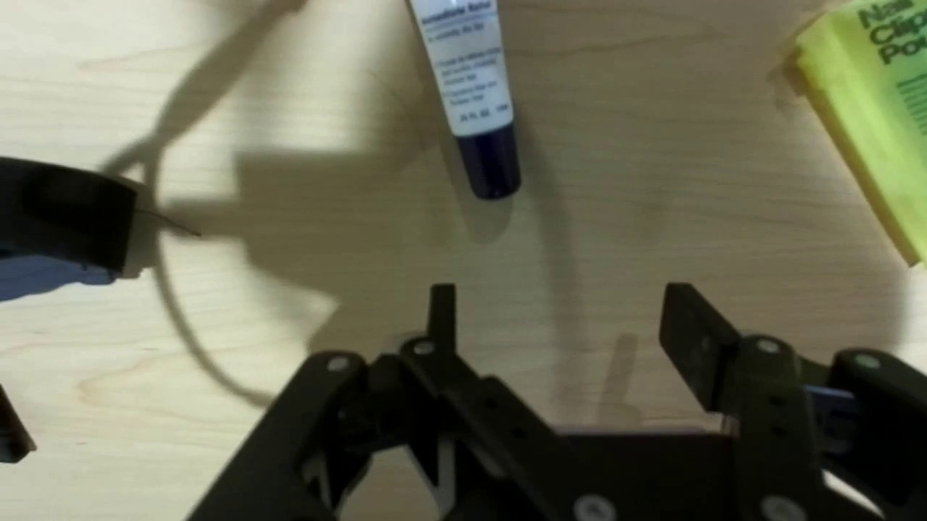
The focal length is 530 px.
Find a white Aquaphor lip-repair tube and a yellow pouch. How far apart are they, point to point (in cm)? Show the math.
White Aquaphor lip-repair tube: at (458, 22), depth ~ 14.4 cm
Yellow pouch: at (860, 62), depth ~ 15.4 cm
Gap across the image ~ 11.6 cm
Depth gap = 15.4 - 14.4 = 1.0 cm
Total distance = sqrt(gap across the image**2 + depth gap**2) = sqrt(11.6**2 + 1.0**2) = 11.6 cm
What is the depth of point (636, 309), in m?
0.202
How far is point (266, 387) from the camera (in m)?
0.217
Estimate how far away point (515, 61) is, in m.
0.163
